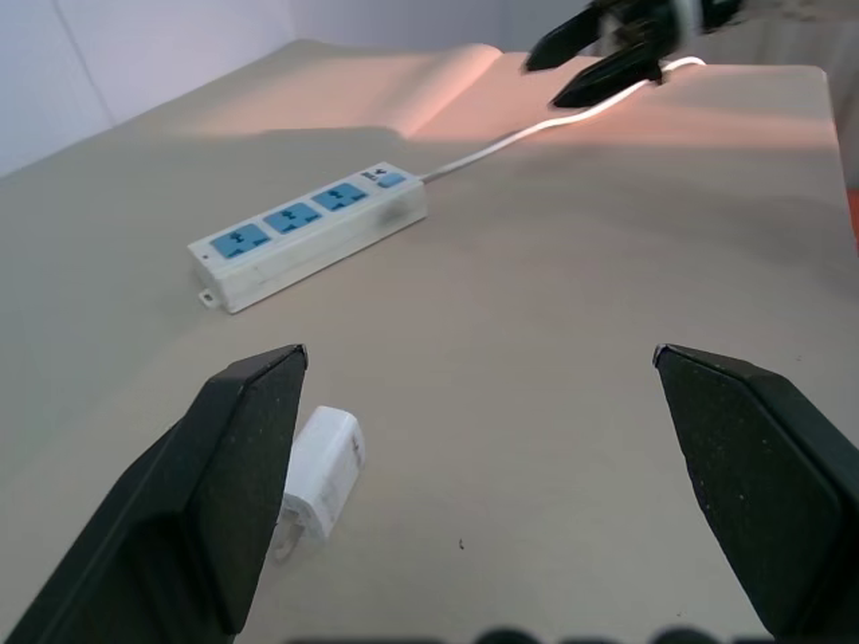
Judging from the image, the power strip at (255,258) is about 17.2 centimetres long.
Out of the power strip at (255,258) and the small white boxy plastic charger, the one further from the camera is the power strip.
